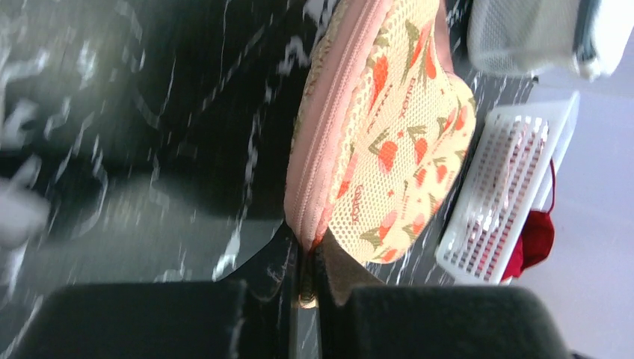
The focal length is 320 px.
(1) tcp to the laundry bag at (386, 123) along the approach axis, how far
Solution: 4.8 cm
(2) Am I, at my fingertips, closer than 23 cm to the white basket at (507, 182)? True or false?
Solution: false
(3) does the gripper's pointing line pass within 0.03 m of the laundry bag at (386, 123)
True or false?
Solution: false
